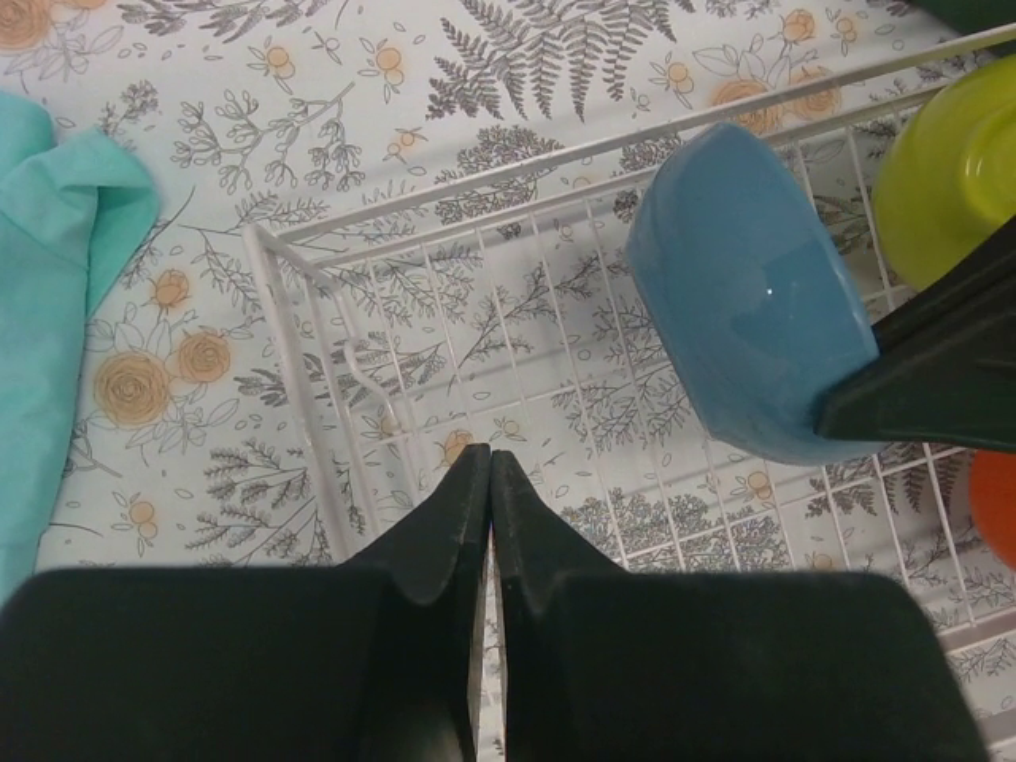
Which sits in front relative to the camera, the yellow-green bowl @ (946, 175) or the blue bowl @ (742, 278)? The blue bowl.
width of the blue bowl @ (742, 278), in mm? 52 mm.
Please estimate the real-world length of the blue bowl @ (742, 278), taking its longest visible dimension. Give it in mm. 99 mm.
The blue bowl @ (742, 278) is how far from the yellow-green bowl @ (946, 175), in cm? 15.4 cm.
